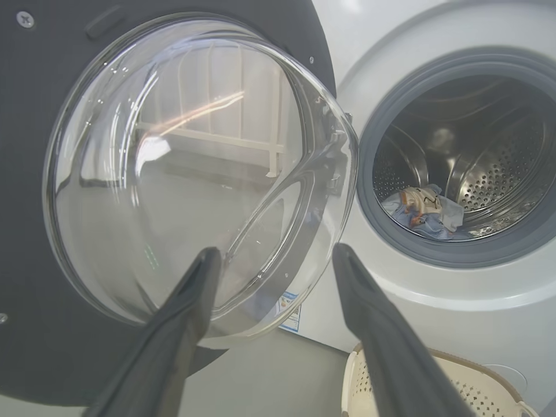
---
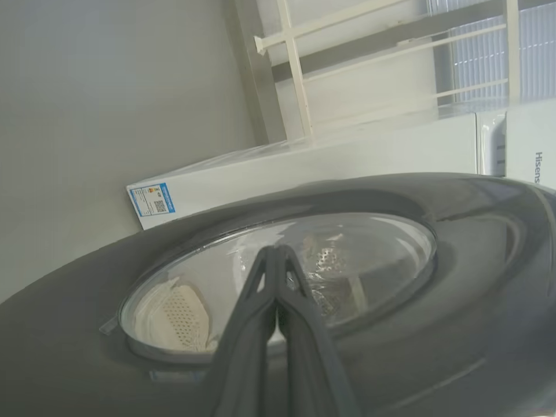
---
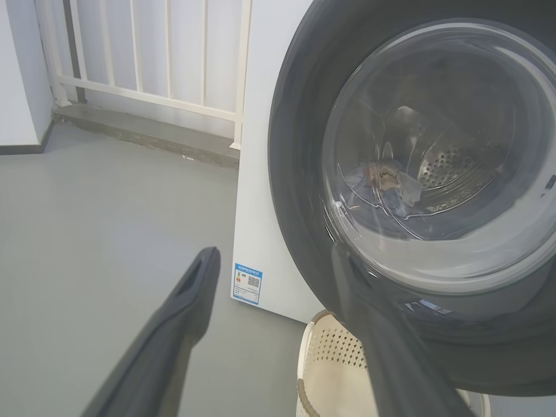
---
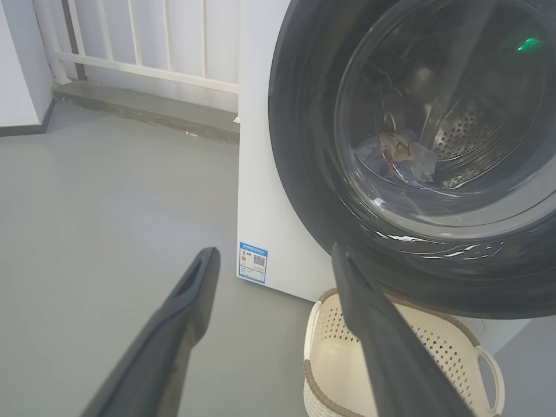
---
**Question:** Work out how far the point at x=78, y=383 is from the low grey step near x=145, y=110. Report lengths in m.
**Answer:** 1.114m

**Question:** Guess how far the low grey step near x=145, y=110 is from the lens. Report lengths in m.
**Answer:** 1.266m

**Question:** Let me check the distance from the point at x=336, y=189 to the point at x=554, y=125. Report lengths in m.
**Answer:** 0.293m

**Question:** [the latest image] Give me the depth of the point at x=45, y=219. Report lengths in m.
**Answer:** 0.800m

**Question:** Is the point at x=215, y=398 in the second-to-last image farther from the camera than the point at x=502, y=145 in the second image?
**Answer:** yes

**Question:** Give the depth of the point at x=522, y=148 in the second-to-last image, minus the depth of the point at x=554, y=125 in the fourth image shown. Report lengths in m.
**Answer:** 0.052m

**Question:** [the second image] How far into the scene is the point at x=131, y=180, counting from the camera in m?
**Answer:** 0.651m

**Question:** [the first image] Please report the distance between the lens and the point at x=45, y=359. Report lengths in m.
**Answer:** 0.192m

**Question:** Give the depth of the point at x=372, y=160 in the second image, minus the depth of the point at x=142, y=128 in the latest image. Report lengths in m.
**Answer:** -0.905m

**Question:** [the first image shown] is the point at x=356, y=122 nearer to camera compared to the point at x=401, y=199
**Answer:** yes

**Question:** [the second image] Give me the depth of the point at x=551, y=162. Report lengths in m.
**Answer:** 0.345m

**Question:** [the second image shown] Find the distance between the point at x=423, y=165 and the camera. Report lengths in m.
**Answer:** 0.401m

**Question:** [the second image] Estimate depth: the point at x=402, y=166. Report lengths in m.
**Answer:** 0.408m

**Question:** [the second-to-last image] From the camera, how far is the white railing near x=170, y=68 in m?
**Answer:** 1.165m

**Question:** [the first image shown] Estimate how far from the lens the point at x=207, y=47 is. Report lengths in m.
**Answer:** 0.198m

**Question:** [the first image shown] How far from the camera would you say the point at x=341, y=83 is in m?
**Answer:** 0.410m

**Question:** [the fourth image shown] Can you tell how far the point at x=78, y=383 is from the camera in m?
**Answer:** 0.471m

